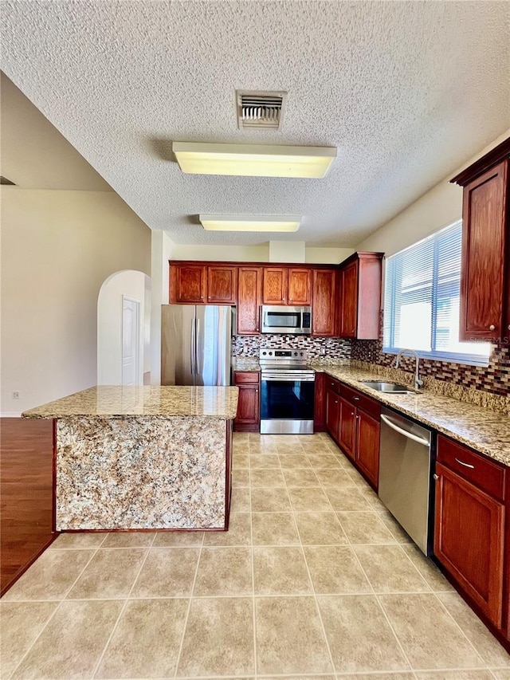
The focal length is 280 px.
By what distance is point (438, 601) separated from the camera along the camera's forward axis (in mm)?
1499

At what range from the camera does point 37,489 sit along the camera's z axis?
2518mm

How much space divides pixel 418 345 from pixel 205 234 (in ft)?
10.2

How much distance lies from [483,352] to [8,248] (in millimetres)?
6289

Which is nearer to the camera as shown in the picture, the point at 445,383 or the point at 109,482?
the point at 109,482

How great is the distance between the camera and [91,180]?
4.09m

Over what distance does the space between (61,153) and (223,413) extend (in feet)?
12.2

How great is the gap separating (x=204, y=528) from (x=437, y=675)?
1395mm

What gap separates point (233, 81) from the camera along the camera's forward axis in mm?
1539

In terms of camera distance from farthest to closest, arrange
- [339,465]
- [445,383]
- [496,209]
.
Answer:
[339,465] → [445,383] → [496,209]

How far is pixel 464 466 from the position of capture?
146 centimetres

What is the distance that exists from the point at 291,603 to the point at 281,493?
1027 millimetres

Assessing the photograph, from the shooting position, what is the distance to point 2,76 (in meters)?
2.29

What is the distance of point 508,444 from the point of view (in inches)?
53.5

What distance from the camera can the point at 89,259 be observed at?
4621 millimetres

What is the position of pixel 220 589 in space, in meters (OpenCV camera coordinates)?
(-0.19, 1.36, 1.54)

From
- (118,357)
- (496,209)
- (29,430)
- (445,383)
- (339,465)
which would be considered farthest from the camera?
(118,357)

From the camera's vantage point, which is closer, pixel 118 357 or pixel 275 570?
pixel 275 570

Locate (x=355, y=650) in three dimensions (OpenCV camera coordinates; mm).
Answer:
(445, 1371, 1252)

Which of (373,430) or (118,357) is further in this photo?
(118,357)

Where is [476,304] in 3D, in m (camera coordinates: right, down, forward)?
(1.41, -0.22, 1.81)

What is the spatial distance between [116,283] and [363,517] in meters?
5.34

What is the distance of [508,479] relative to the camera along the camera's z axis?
1.22m
